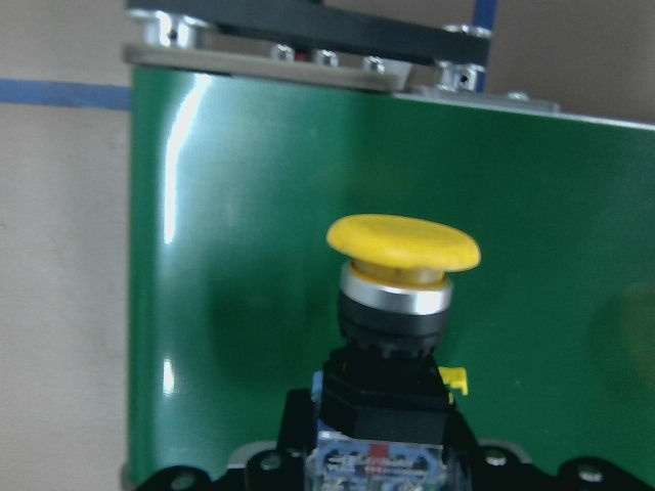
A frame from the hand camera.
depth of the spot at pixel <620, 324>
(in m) 0.175m
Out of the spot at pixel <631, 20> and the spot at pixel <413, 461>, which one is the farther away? the spot at pixel <631, 20>
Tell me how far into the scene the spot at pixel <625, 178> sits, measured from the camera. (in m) 0.160m
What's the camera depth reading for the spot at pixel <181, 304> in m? 0.154m
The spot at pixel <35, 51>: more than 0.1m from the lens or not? yep
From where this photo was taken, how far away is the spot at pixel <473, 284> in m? 0.163m
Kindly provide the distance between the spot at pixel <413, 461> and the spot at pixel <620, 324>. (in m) 0.111m
